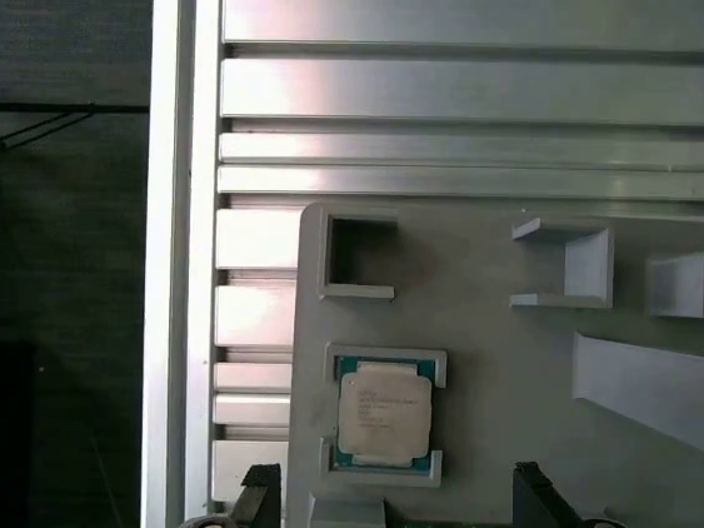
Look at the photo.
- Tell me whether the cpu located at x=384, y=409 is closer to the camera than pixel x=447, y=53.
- Yes
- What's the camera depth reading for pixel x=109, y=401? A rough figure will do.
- Depth: 110 centimeters.
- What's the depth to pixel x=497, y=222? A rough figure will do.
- Around 25 centimeters.
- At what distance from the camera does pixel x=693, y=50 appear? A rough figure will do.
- About 26 centimeters.
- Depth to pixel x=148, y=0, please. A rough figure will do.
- Maybe 117 centimeters.
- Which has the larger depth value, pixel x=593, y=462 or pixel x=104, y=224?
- I think pixel x=104, y=224.
